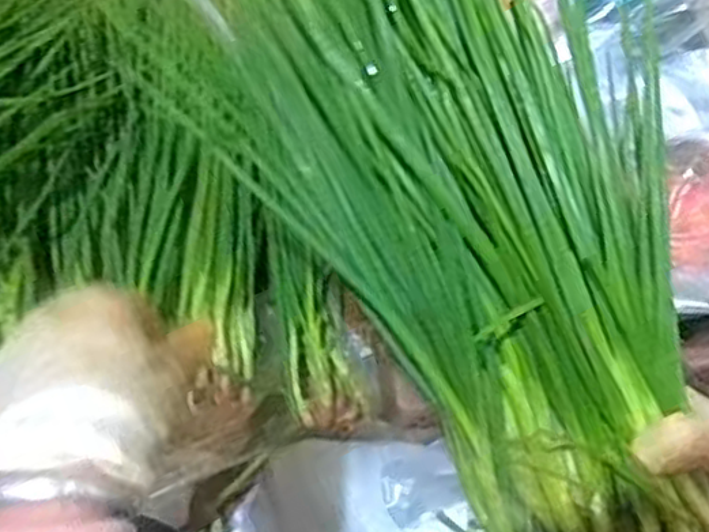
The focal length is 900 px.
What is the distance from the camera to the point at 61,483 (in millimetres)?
314

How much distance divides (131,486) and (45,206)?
1.512 ft

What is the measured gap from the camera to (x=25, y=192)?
717 mm

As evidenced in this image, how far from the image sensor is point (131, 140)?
79.7 centimetres

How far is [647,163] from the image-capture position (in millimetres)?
404

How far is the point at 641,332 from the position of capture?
1.295 feet

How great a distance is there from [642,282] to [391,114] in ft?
0.450

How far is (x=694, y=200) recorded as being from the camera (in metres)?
0.634

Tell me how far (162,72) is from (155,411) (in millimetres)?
572

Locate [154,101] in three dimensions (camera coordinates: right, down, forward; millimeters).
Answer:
(-177, -152, 829)

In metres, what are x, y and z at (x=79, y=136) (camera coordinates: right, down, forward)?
(-0.225, -0.111, 0.776)

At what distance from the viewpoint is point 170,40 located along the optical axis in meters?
0.890

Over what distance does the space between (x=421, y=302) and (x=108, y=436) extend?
16.0cm

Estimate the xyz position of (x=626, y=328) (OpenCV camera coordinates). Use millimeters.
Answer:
(123, 27, 395)

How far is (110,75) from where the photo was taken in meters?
0.833

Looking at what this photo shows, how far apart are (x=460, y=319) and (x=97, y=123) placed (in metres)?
0.485

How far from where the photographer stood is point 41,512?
1.010ft
